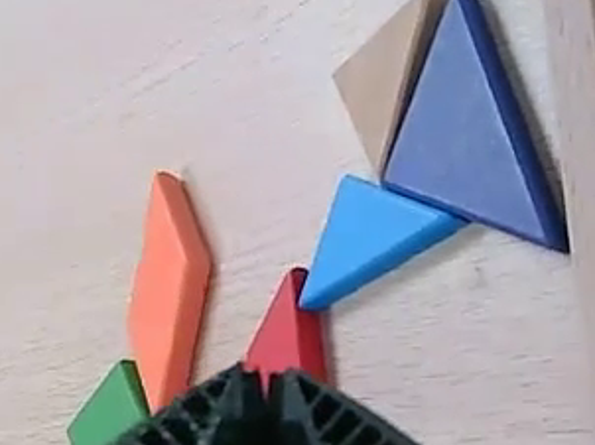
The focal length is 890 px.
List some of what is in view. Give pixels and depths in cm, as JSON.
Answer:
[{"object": "tray", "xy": [572, 36], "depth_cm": 17.9}]

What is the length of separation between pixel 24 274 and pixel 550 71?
0.777 ft

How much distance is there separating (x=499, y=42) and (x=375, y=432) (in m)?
0.115

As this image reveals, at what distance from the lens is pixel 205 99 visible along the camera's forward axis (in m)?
0.279

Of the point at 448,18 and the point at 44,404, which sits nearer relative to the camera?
the point at 448,18

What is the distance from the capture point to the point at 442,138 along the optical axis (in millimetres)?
200

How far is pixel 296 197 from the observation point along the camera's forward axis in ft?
0.794

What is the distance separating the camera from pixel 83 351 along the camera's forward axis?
1.022 ft

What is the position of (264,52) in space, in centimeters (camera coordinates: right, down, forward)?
(-0.9, -4.9, 26.1)

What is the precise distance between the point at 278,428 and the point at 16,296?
25.6cm

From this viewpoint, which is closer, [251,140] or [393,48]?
[393,48]

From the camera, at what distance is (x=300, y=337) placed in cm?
22.3

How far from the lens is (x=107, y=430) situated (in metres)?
0.279

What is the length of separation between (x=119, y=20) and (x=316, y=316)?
15.2 centimetres

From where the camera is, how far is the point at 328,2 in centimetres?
24.4

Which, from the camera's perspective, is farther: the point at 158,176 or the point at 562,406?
the point at 158,176

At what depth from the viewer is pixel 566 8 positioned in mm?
182

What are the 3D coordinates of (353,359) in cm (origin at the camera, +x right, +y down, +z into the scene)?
(1.4, 3.4, 21.7)
